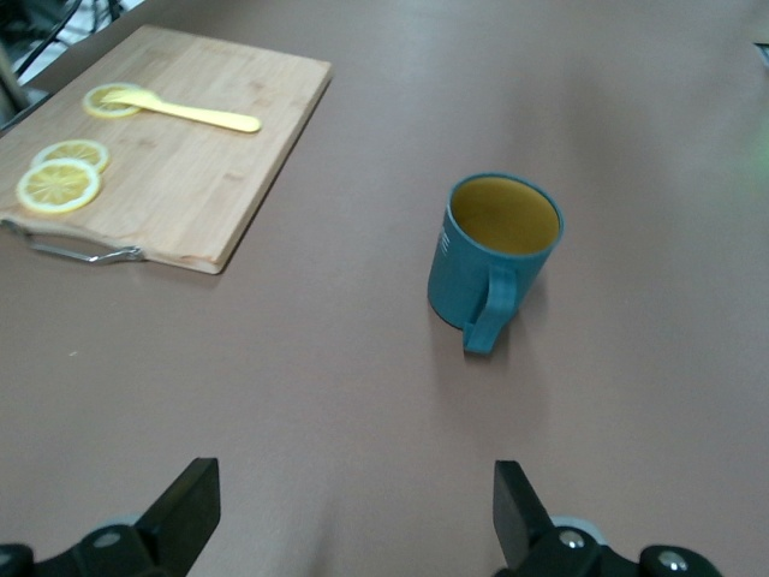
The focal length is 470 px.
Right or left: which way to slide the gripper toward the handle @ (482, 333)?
right
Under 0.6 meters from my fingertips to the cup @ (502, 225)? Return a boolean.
true
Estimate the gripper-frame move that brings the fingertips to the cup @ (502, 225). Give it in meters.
right by 0.099, up by 0.097 and forward by 0.207
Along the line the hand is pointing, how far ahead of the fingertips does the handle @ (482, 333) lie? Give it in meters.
0.160
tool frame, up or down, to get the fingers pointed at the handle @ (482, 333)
up
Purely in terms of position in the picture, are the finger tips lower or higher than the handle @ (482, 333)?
lower
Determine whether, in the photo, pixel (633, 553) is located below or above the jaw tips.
below
